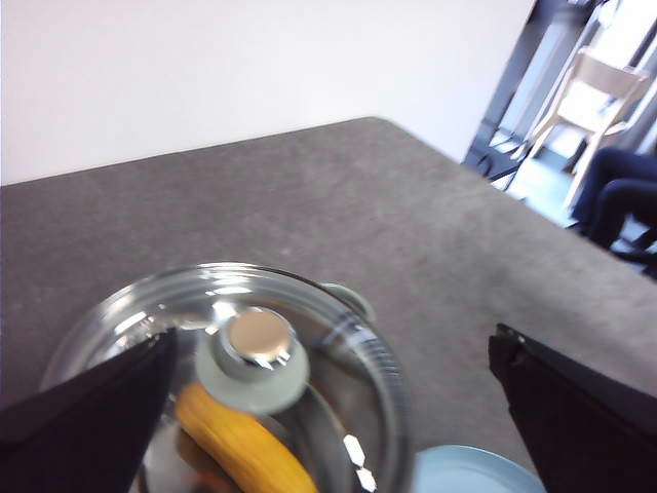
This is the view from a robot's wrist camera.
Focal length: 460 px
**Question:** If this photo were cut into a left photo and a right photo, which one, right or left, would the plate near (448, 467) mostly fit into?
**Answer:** right

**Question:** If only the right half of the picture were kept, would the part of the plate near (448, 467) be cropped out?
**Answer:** no

